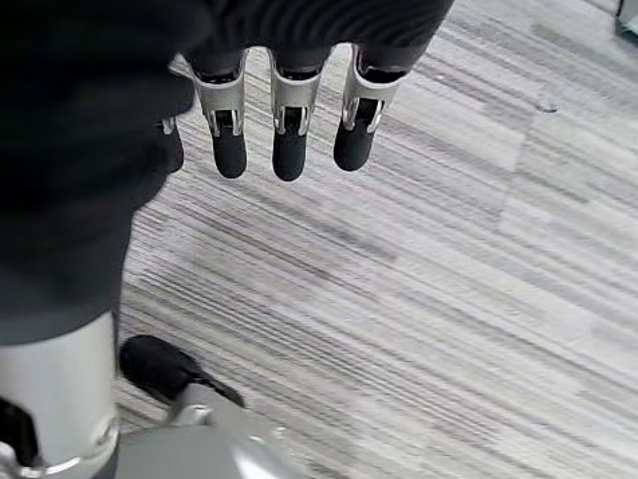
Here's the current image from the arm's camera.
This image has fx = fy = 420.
How far back from the lens is the spot at (94, 438)? Give it in millimetres.

76

Checking: how far is the spot at (219, 218) from my camera right now? Give it in millimetres.

578

I'd like the distance from the camera to the spot at (208, 448). Give it in millimetres.

233

